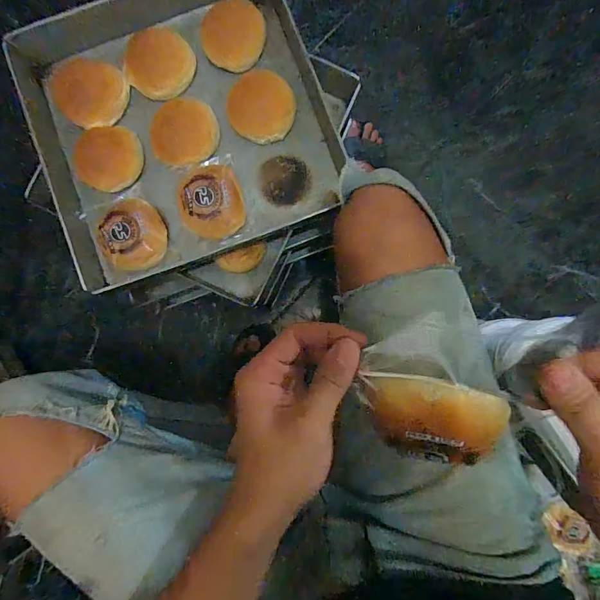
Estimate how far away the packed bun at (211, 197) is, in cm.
55.2
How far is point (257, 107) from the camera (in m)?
0.547
